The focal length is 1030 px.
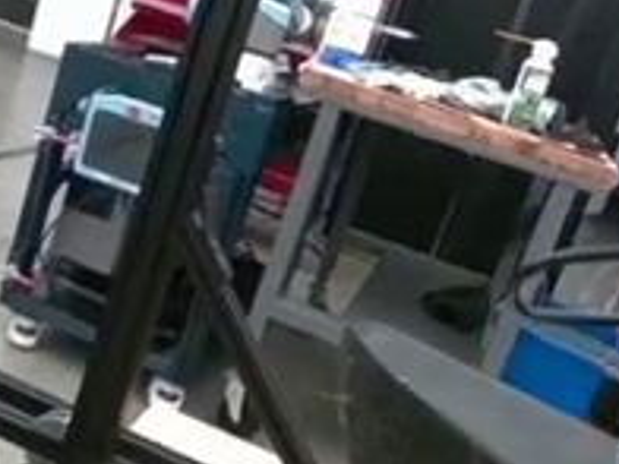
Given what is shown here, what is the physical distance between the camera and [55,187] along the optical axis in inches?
111.51

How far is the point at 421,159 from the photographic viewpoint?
10.929 ft

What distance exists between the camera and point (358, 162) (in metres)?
2.96

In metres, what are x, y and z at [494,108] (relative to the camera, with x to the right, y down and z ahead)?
(0.426, -0.302, 2.637)

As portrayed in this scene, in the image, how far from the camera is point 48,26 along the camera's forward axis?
18.452ft

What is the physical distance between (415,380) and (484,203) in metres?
3.29

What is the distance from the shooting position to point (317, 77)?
2.56 meters

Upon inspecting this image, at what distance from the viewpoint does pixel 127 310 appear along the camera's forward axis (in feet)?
2.60

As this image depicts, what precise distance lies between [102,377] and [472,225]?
263.5cm

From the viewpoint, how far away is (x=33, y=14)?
5612 mm

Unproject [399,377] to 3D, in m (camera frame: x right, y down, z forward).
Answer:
(0.007, 0.013, 0.094)

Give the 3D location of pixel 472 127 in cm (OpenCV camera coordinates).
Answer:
(35.8, -24.5, 251.4)

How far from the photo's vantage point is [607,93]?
3.80 metres

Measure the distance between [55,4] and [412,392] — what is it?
5855 millimetres

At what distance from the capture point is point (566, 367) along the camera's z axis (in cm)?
279.2
